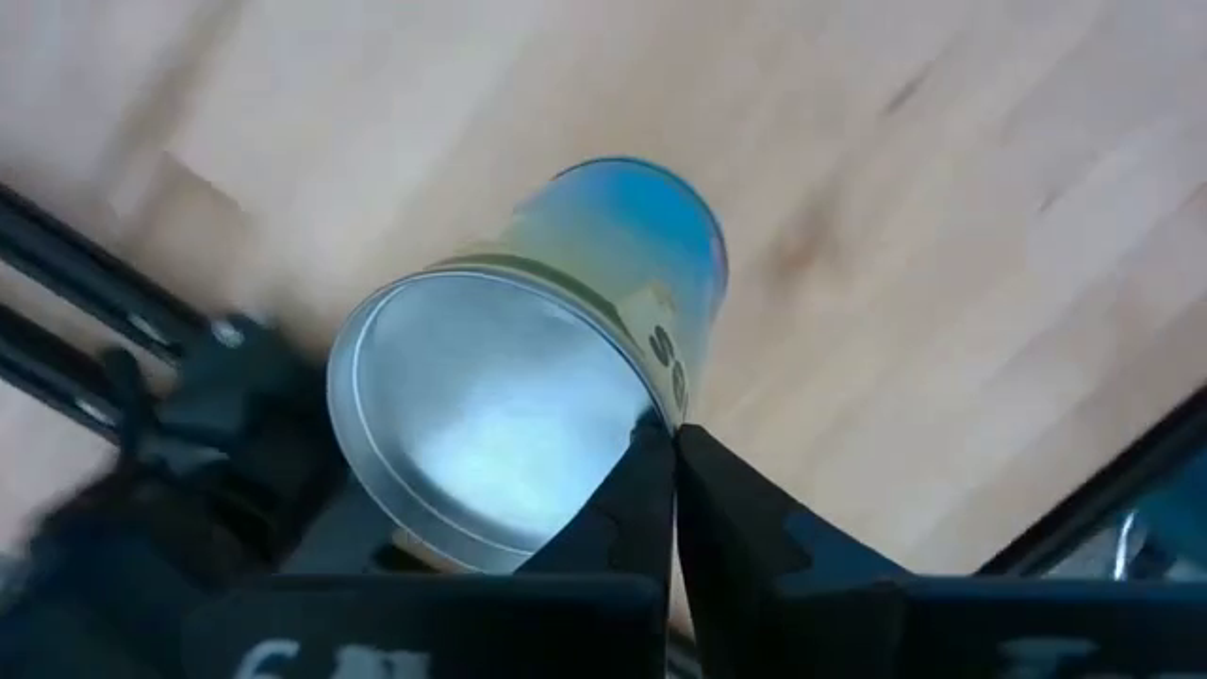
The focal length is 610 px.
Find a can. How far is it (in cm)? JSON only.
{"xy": [513, 351], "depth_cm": 11.4}
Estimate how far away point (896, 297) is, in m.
0.30
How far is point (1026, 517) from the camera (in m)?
0.35
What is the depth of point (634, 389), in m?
0.11
